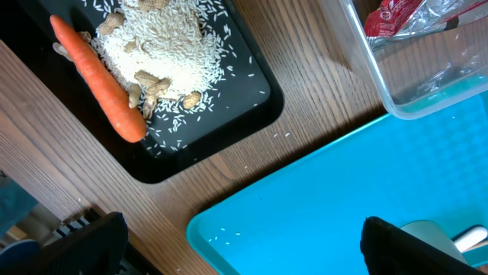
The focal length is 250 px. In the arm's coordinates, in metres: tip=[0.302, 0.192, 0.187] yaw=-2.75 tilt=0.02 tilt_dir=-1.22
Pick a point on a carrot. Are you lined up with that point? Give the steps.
Carrot: at (126, 119)
Where the gripper would land: (244, 93)
Offset right in the image ≈ -0.122 m
Offset up in the image ≈ -0.022 m
Image right, in the arm's axes = (cos(yaw), sin(yaw)) = (cos(-2.75), sin(-2.75)) = (-0.924, -0.382)
Image up, in the arm's axes = (-sin(yaw), cos(yaw)) = (0.382, -0.924)
Move = offset right * image right + offset up * image up = -0.122 * (-0.924, -0.382) + (-0.022) * (0.382, -0.924) = (0.104, 0.067) m
Target = tip + move = (0.302, 0.192) + (0.104, 0.067) = (0.406, 0.259) m
Length of the move = sqrt(0.104^2 + 0.067^2) = 0.124 m
Lined up (within 0.02 m)? 0.124 >= 0.02, so no
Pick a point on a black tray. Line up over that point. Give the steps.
Black tray: at (246, 109)
Where the gripper would land: (244, 93)
Offset right in the image ≈ 0.003 m
Offset up in the image ≈ -0.019 m
Image right, in the arm's axes = (cos(yaw), sin(yaw)) = (cos(-2.75), sin(-2.75)) = (-0.924, -0.382)
Image up, in the arm's axes = (-sin(yaw), cos(yaw)) = (0.382, -0.924)
Move = offset right * image right + offset up * image up = 0.003 * (-0.924, -0.382) + (-0.019) * (0.382, -0.924) = (-0.010, 0.016) m
Target = tip + move = (0.302, 0.192) + (-0.010, 0.016) = (0.292, 0.208) m
Length of the move = sqrt((-0.010)^2 + 0.016^2) = 0.019 m
Already lined up (within 0.02 m)? 0.019 < 0.02, so yes
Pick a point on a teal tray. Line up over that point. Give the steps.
Teal tray: at (400, 172)
Where the gripper would land: (244, 93)
Offset right in the image ≈ 0.200 m
Offset up in the image ≈ -0.098 m
Image right, in the arm's axes = (cos(yaw), sin(yaw)) = (cos(-2.75), sin(-2.75)) = (-0.924, -0.382)
Image up, in the arm's axes = (-sin(yaw), cos(yaw)) = (0.382, -0.924)
Move = offset right * image right + offset up * image up = 0.200 * (-0.924, -0.382) + (-0.098) * (0.382, -0.924) = (-0.222, 0.014) m
Target = tip + move = (0.302, 0.192) + (-0.222, 0.014) = (0.080, 0.206) m
Length of the move = sqrt((-0.222)^2 + 0.014^2) = 0.222 m
Already lined up (within 0.02 m)? 0.222 >= 0.02, so no
